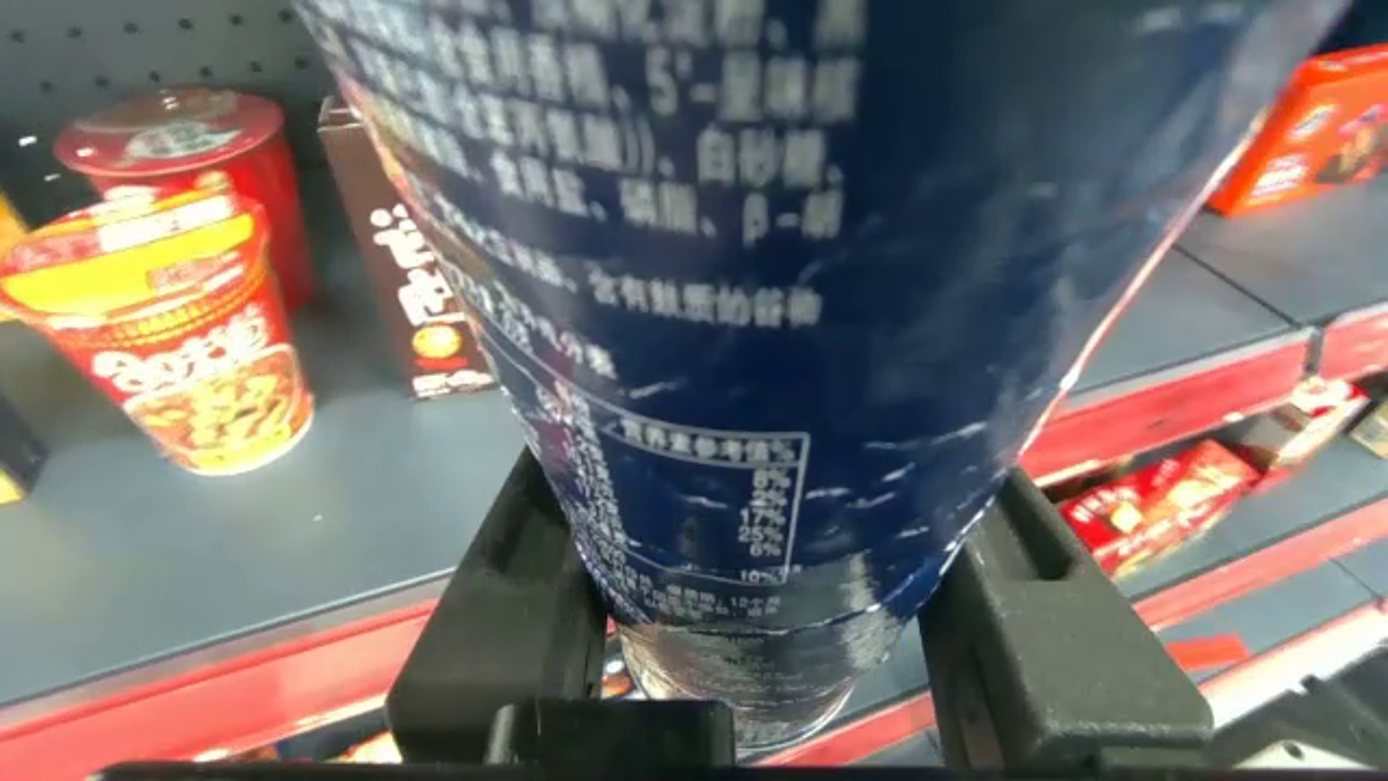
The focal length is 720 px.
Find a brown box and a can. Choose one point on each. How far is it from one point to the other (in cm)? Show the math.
Brown box: at (421, 306), depth ~ 32.9 cm
Can: at (137, 280), depth ~ 26.6 cm
Offset across the image ~ 8.3 cm
Depth offset = 32.9 - 26.6 = 6.3 cm
Total distance = sqrt(offset across the image**2 + depth offset**2) = sqrt(8.3**2 + 6.3**2) = 10.4 cm
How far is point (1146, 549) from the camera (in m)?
0.707
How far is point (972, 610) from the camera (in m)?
0.079
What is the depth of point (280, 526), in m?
0.313
